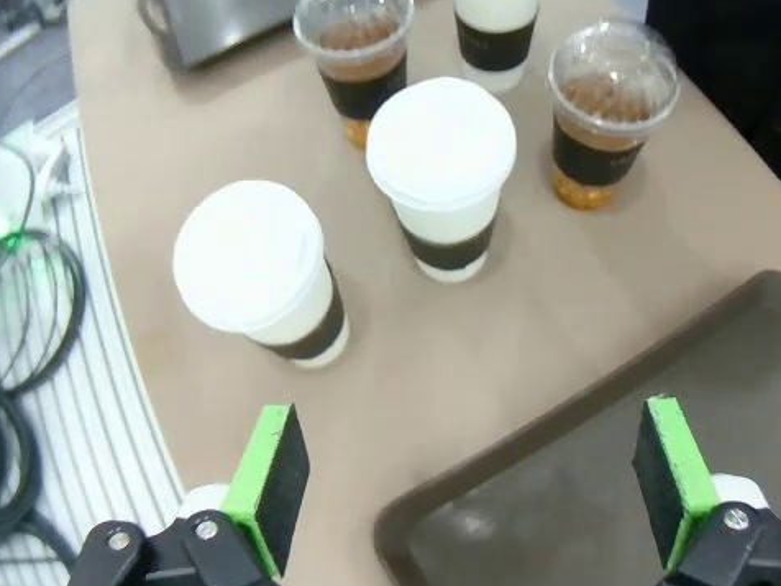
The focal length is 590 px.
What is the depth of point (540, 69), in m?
0.578
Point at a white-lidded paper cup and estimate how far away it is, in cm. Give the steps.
Position in the image: (440, 146)
Edge pixels: (367, 156), (499, 194)
Apparent size = √((499 − 367)² + (194 − 156)²) = 137 px
Actual size ≈ 8.1 cm
Depth = focal length × actual size / apparent size = 590 × 8.1 / 137 = 34.9 cm
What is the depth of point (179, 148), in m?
0.538
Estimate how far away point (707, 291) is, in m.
0.479
